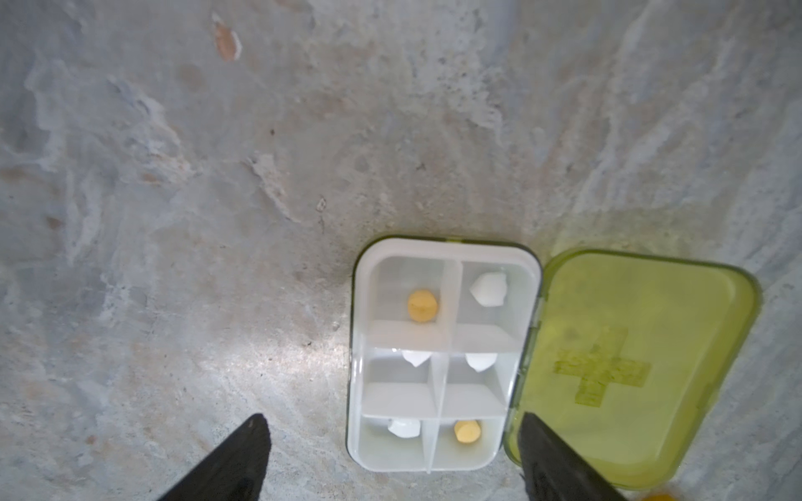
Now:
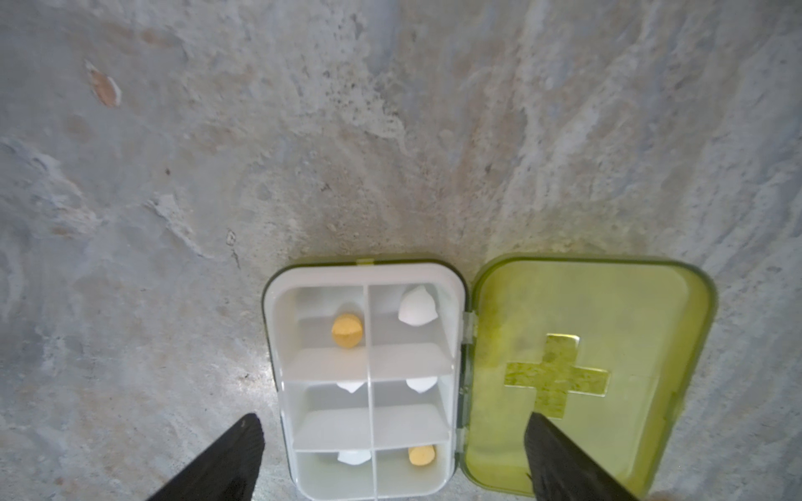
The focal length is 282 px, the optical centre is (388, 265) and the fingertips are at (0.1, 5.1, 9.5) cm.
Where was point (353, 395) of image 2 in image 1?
[416, 369]
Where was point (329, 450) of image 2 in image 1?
[392, 417]
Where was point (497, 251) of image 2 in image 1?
[564, 245]
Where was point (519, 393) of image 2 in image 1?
[560, 380]
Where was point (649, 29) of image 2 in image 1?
[722, 63]
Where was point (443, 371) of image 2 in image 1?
[507, 351]
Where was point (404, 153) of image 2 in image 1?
[497, 144]
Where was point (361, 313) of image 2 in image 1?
[436, 290]
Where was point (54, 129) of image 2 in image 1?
[166, 74]
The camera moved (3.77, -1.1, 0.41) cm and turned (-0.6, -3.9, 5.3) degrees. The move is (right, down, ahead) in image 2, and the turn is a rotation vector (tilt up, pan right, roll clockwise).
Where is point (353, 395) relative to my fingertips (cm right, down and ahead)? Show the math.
Match in image 1: (416, 369)
Lens distortion: small
Corrected for the turn = (416, 369) rotated by (0.6, 3.9, -5.3) degrees = (445, 363)
Shift in x = 445 - 353 = 92 px
Pixels from centre = 445 - 388 = 57 px
Depth = (focal length * move right - pixels from centre * move ahead) / shift = (282 * 3.77 - 57 * 0.41) / 92 = (1063.14 - 23.37) / 92 = 1039.77 / 92 = 11.3 cm
Right of the camera: about -1.4 cm
Down from the camera: about 4.8 cm
Offset = (right, down, depth) - fingertips = (-1.4, 4.8, 11.3) - (0.1, 5.1, 9.5) = (-1.5, -0.3, 1.8) cm
If I closed now, would that point be between the fingertips? no
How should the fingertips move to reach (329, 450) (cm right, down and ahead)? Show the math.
Match in image 1: (392, 417)
Lens distortion: small
Corrected for the turn = (392, 417) rotated by (0.6, 3.9, -5.3) degrees = (425, 412)
Shift in x = 425 - 329 = 96 px
Pixels from centre = 425 - 388 = 37 px
Depth = (focal length * move right - pixels from centre * move ahead) / shift = (282 * 3.77 - 37 * 0.41) / 96 = (1063.14 - 15.17) / 96 = 1047.97 / 96 = 10.9 cm
Right of the camera: about -2.3 cm
Down from the camera: about 6.7 cm
Offset = (right, down, depth) - fingertips = (-2.3, 6.7, 10.9) - (0.1, 5.1, 9.5) = (-2.4, 1.6, 1.4) cm
If I closed now, would that point be between the fingertips? no
